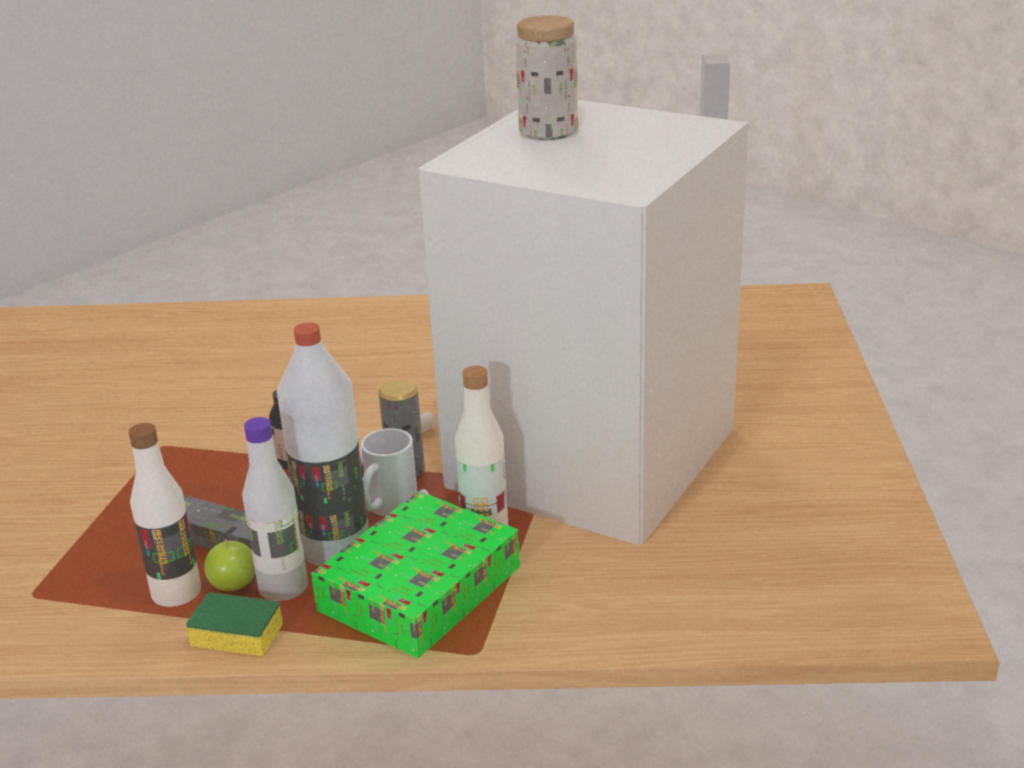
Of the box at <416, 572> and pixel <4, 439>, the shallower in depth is the box at <416, 572>.
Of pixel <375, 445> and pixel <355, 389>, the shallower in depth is pixel <375, 445>.
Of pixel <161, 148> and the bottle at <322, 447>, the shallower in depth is the bottle at <322, 447>.
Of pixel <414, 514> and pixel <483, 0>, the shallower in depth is pixel <414, 514>.
